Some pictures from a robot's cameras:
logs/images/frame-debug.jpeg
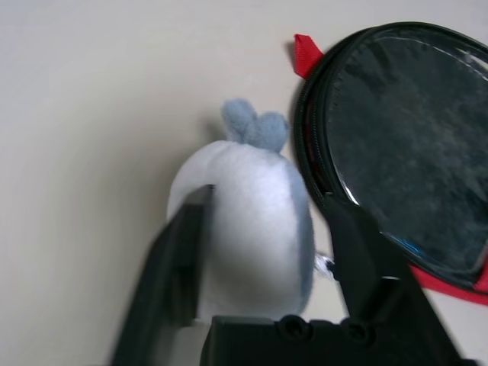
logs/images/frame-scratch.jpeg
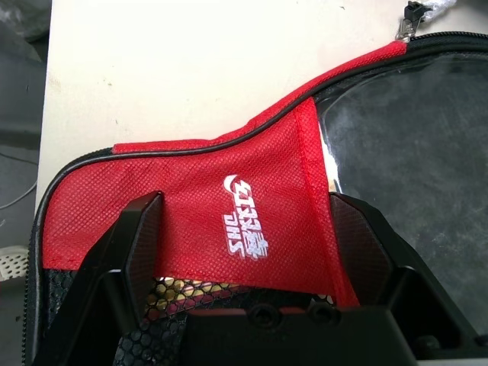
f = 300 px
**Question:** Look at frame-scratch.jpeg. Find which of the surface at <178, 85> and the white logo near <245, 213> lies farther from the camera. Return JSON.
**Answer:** {"estimate": "surface at <178, 85>"}

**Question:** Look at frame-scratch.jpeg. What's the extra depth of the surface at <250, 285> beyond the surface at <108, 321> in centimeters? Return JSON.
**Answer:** {"estimate_cm": 3.1}

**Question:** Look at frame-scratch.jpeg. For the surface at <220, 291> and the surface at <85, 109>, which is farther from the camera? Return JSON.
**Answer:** {"estimate": "surface at <85, 109>"}

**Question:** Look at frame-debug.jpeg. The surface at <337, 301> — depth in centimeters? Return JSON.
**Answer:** {"estimate_cm": 19.5}

